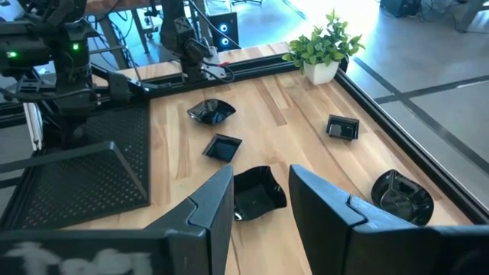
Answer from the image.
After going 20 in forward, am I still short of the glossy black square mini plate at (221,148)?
no

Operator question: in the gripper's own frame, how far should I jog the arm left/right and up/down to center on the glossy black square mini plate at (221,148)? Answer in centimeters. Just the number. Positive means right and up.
-5, -14

